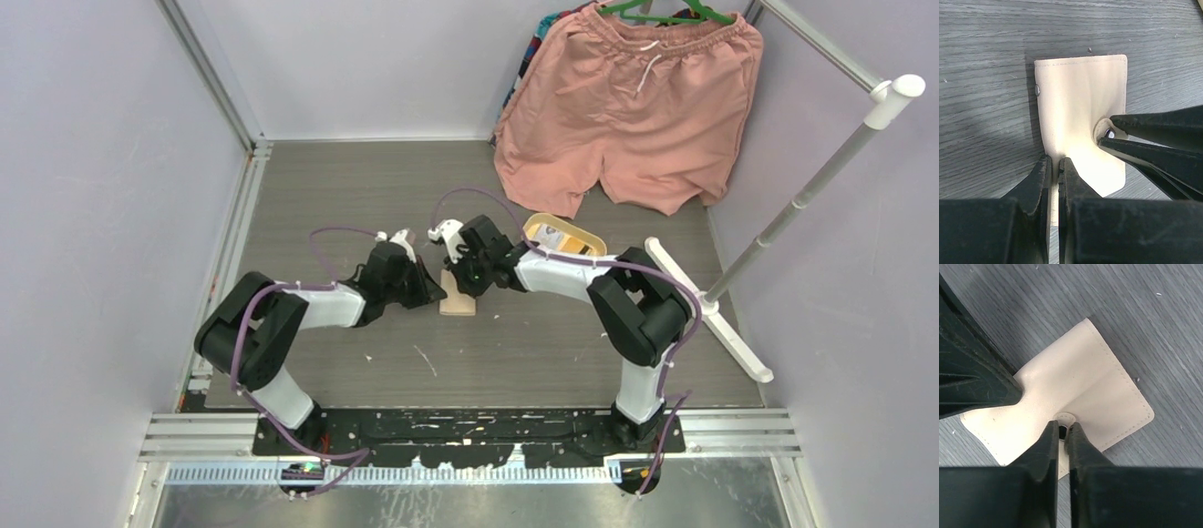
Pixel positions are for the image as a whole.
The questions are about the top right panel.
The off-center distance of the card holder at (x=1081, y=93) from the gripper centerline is 1.7 centimetres right.
